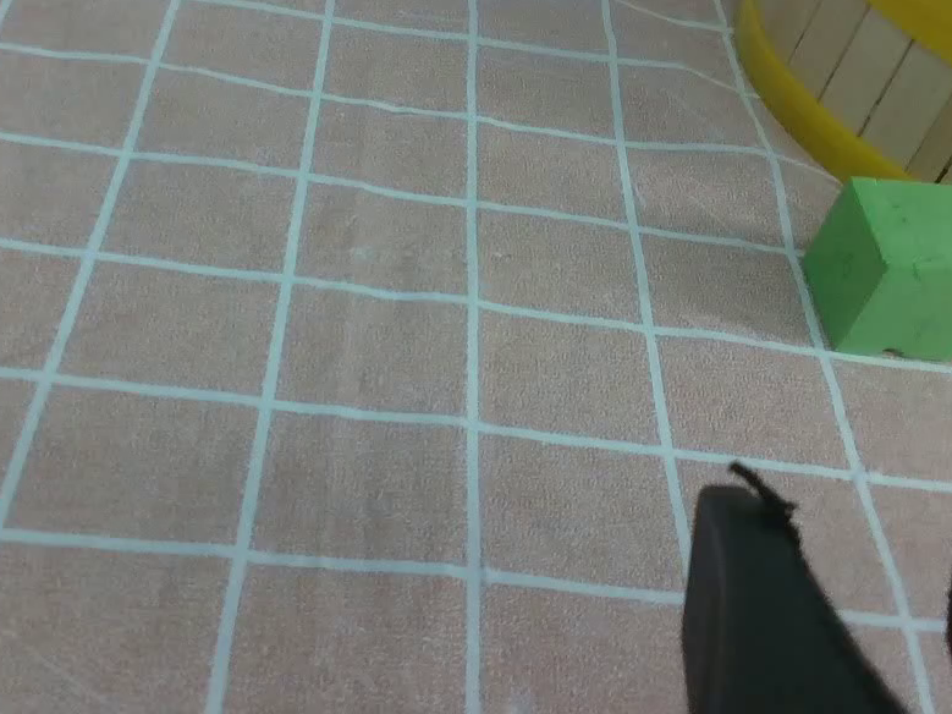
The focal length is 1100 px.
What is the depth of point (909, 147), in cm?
32.8
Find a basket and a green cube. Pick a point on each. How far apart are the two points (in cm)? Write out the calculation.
Basket: at (909, 98), depth ≈ 32.1 cm
Green cube: at (902, 268), depth ≈ 27.7 cm
Difference across the image ≈ 5.4 cm
Depth difference = 32.1 - 27.7 = 4.4 cm
Straight-line distance = √(difference across the image² + depth difference²) = √(5.4² + 4.4²) = 7.0 cm
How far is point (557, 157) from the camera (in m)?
0.343
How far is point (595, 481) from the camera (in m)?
0.256
